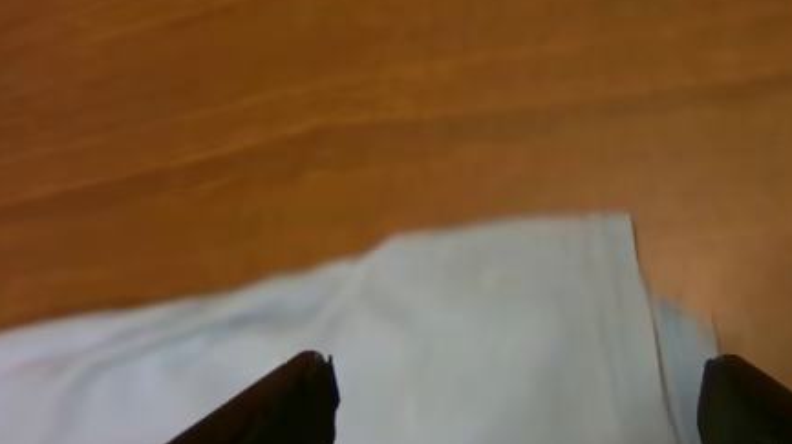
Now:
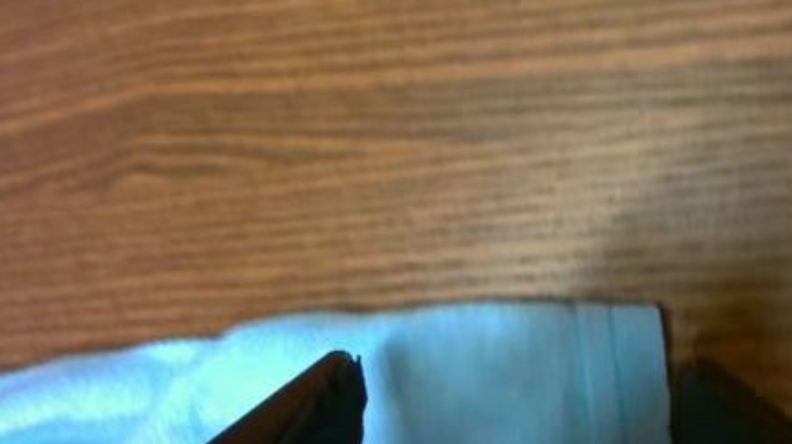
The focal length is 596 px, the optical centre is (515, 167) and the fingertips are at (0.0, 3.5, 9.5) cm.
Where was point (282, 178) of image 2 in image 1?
[407, 167]
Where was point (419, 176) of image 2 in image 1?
[491, 162]
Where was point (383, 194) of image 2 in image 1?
[469, 173]
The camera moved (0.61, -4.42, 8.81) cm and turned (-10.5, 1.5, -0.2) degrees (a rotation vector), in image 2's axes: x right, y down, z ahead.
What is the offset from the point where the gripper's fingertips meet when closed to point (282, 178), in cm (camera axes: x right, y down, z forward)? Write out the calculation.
In image 1: (407, 167)
Lens distortion: small
With the camera's turn undone = (407, 167) rotated by (10.5, -1.5, 0.2) degrees = (389, 56)
Parallax in y = 56 - 178 = -122 px
Pixels from centre = 56 - 167 = -111 px
Depth = (focal length * move down - pixels from centre * move ahead) / parallax = (596 * (-4.42) - (-111) * 8.81) / (-122) = (-2634.32 - (-977.91)) / (-122) = -1656.41 / (-122) = 13.6 cm
Right of the camera = (x - centre x) * depth / focal length = (282 - 515) * 13.6 / 596 = -5.3 cm
Down from the camera = (y - centre y) * depth / focal length = (178 - 167) * 13.6 / 596 = 0.3 cm
Offset = (right, down, depth) - fingertips = (-5.3, 0.3, 13.6) - (0.0, 3.5, 9.5) = (-5.3, -3.2, 4.1) cm
Between the fingers? no
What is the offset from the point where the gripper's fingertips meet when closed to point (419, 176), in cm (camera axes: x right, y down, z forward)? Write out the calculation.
In image 1: (491, 162)
Lens distortion: small
With the camera's turn undone = (491, 162) rotated by (10.5, -1.5, 0.2) degrees = (475, 51)
Parallax in y = 51 - 176 = -125 px
Pixels from centre = 51 - 167 = -116 px
Depth = (focal length * move down - pixels from centre * move ahead) / parallax = (596 * (-4.42) - (-116) * 8.81) / (-125) = (-2634.32 - (-1021.96)) / (-125) = -1612.36 / (-125) = 12.9 cm
Right of the camera = (x - centre x) * depth / focal length = (419 - 515) * 12.9 / 596 = -2.1 cm
Down from the camera = (y - centre y) * depth / focal length = (176 - 167) * 12.9 / 596 = 0.2 cm
Offset = (right, down, depth) - fingertips = (-2.1, 0.2, 12.9) - (0.0, 3.5, 9.5) = (-2.1, -3.3, 3.4) cm
Between the fingers? no
